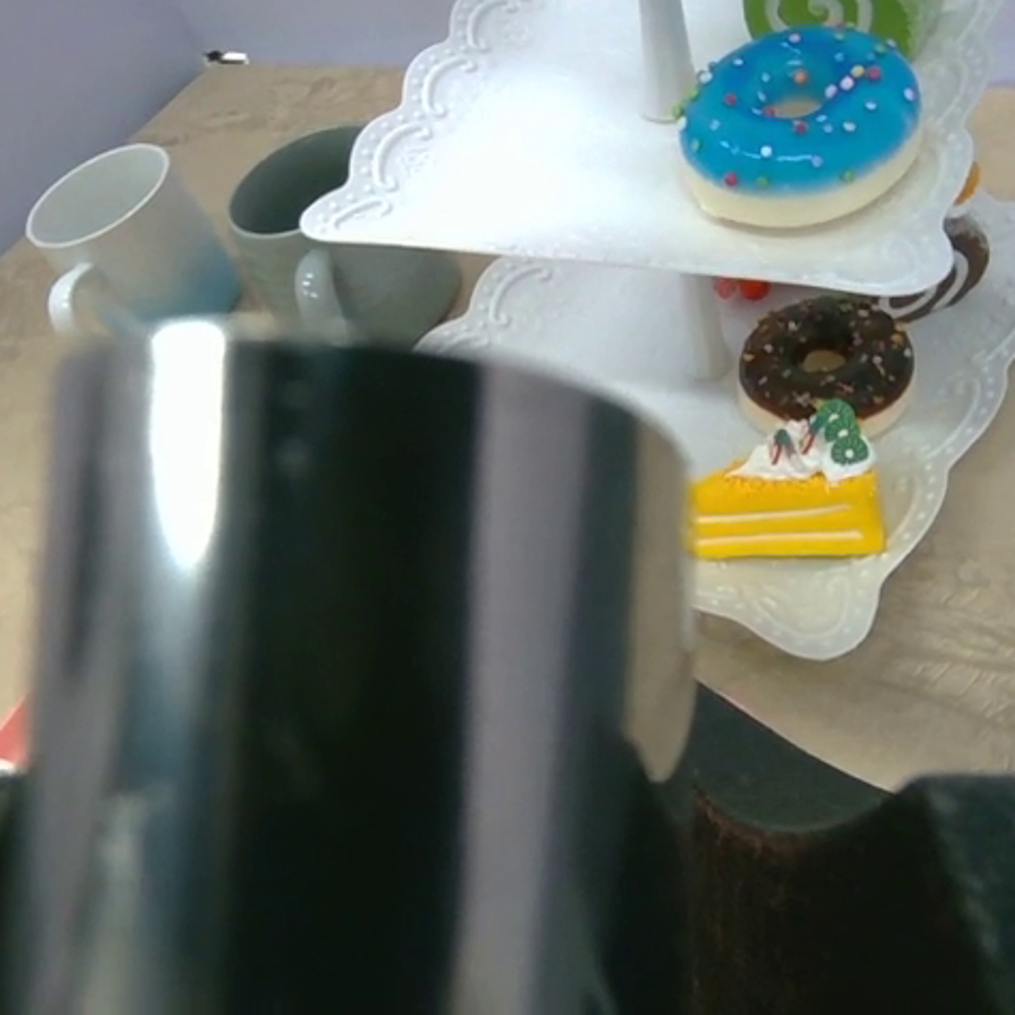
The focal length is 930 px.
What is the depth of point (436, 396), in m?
0.06
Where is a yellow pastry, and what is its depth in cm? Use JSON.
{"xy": [785, 503], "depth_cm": 32.2}
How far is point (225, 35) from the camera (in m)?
0.80
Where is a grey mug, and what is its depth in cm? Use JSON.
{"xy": [364, 289], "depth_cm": 44.3}
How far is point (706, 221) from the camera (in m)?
0.27
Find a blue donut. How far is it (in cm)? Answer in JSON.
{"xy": [830, 69], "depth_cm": 25.8}
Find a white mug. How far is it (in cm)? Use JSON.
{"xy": [99, 255], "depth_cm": 47.9}
